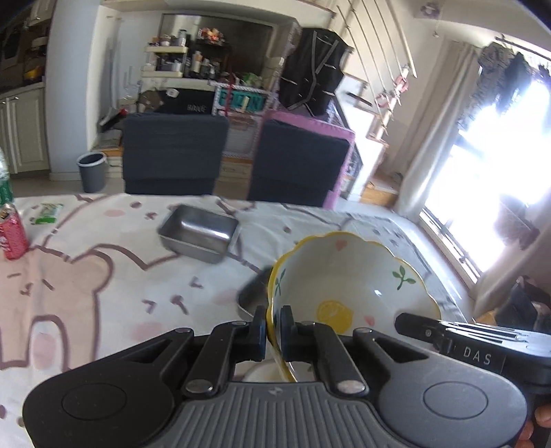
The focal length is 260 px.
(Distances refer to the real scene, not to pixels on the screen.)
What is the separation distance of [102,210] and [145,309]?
11.15 inches

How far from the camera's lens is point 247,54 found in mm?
1725

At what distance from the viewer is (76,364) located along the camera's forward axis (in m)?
0.245

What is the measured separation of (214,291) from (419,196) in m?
2.809

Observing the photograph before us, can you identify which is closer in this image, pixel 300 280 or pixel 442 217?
pixel 300 280

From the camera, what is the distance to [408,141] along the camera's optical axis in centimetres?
259.2

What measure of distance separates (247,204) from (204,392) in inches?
22.91

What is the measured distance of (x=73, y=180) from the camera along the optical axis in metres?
1.634

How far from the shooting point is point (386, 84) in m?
1.745

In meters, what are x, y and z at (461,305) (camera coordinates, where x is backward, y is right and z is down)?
(-1.781, 1.644, 0.473)

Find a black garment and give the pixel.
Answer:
[313,69]

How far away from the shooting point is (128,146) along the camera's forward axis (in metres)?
0.747

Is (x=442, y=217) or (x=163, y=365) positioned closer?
(x=163, y=365)

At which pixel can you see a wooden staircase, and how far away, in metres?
(378,69), 1.634 metres

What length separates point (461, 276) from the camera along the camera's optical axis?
207.9 centimetres

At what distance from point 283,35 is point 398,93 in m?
1.109

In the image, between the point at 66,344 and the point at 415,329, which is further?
the point at 66,344

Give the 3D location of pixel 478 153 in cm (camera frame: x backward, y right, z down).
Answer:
(-189.1, 212.7, -101.7)

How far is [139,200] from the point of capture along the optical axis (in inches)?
20.70
